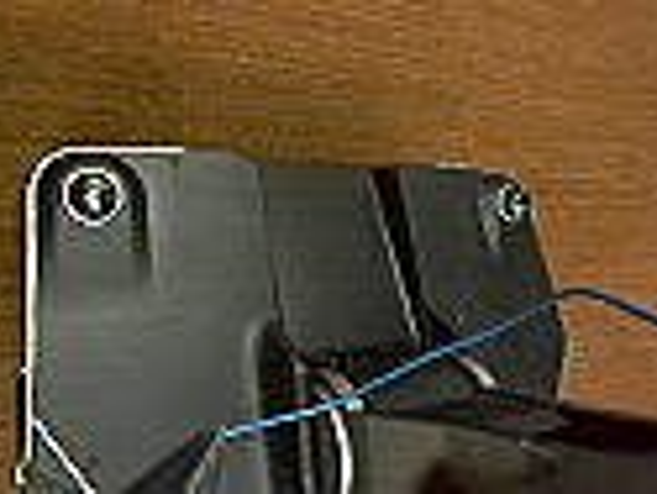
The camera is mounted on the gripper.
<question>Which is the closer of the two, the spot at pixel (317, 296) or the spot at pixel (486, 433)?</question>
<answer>The spot at pixel (486, 433)</answer>
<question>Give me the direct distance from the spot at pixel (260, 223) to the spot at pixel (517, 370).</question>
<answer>38.0 centimetres</answer>
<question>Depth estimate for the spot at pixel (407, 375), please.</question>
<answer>44.5 centimetres</answer>
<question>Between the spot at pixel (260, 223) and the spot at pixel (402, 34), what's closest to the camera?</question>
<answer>The spot at pixel (260, 223)</answer>
